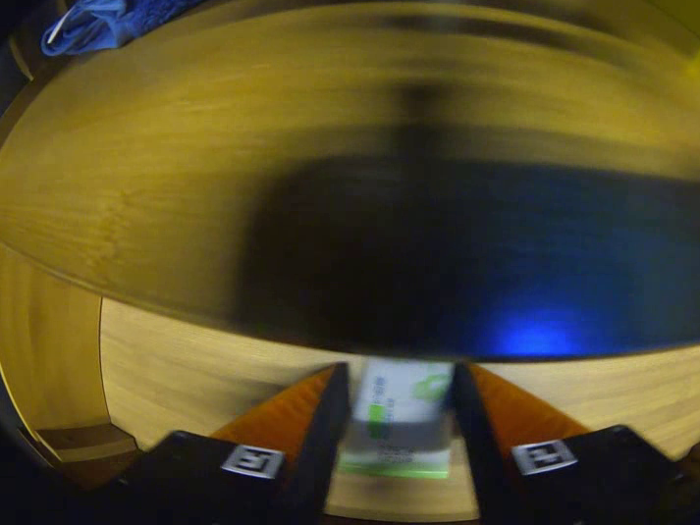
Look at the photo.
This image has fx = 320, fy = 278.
Query: Looking at this photo, what's the depth of the surface at x=161, y=374?
[a] 81 millimeters [b] 38 millimeters [c] 171 millimeters
Result: c
Query: Given the surface at x=603, y=303 and the surface at x=217, y=365, return the one farther from the camera.
[a] the surface at x=603, y=303 [b] the surface at x=217, y=365
Result: b
Query: Compare the depth of the surface at x=657, y=283 and the surface at x=144, y=374. Which is farther?
[a] the surface at x=657, y=283 [b] the surface at x=144, y=374
Result: b
